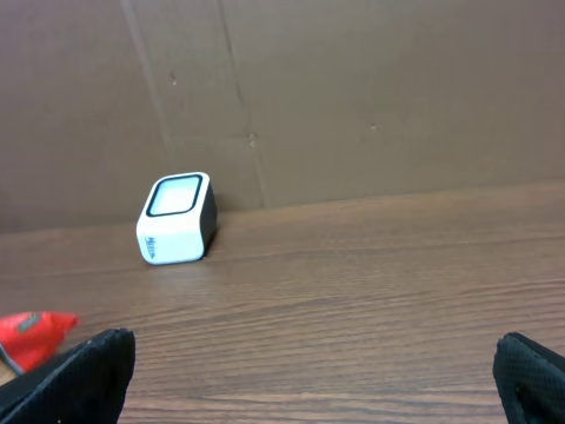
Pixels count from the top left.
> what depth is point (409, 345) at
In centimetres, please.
Depth: 32.4 cm.
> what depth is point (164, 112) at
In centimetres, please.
Depth: 62.3 cm.
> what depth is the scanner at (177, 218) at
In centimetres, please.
Depth: 52.2 cm.
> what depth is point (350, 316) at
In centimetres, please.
Depth: 37.4 cm.
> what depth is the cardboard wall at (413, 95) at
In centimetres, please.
Depth: 54.5 cm.
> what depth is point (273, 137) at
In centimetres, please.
Depth: 60.8 cm.
